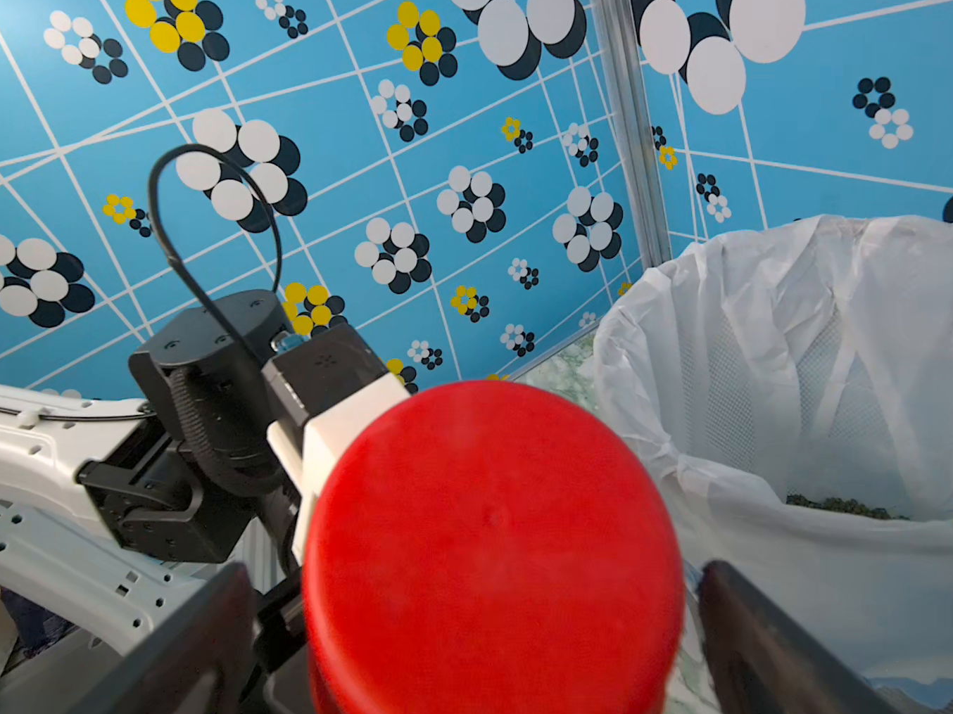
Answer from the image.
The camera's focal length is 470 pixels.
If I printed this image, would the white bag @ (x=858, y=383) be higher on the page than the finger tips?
yes
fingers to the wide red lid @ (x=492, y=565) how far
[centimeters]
2.7
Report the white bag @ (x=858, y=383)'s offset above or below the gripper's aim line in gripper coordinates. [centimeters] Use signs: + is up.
-10.6
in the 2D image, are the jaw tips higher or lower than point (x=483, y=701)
higher
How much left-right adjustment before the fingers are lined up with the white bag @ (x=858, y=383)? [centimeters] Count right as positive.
28.7
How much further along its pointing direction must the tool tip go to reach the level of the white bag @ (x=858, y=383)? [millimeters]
231
